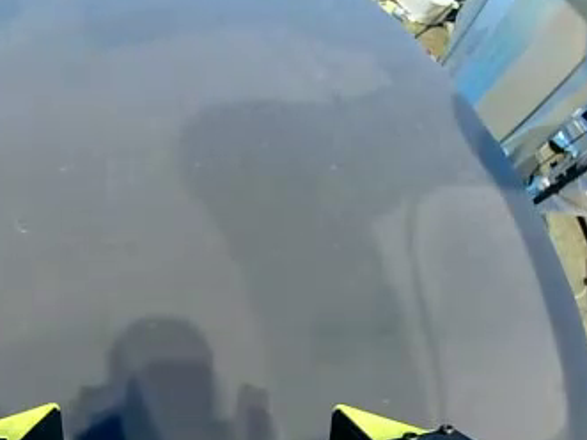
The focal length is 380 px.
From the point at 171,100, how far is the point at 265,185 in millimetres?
119

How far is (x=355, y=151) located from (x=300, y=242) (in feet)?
0.38

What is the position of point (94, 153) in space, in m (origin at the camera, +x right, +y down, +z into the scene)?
(-0.159, -0.059, 0.274)

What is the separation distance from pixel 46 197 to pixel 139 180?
7.6 cm

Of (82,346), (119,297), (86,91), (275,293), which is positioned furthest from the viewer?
(86,91)

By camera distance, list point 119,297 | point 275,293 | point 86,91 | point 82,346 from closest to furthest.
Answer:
point 82,346 → point 119,297 → point 275,293 → point 86,91

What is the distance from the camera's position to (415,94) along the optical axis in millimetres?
431

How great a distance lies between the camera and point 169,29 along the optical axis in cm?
36.6

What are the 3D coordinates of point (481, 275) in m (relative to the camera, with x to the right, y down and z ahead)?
(0.193, 0.048, 0.343)

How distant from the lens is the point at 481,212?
0.38m

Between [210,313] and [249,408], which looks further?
[210,313]

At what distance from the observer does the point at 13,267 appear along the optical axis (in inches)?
8.47

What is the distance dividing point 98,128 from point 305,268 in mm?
210

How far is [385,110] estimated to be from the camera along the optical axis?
396 mm

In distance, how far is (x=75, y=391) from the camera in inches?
7.70

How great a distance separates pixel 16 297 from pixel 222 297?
0.496 feet

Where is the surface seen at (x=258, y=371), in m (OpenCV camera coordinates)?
(-0.021, 0.103, 0.241)

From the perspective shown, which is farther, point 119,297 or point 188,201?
point 188,201

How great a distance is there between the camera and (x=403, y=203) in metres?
0.34

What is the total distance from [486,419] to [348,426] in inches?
11.04

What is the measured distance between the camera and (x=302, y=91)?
1.215ft

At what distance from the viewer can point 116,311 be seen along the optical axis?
0.23 metres

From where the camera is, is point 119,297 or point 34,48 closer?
point 119,297
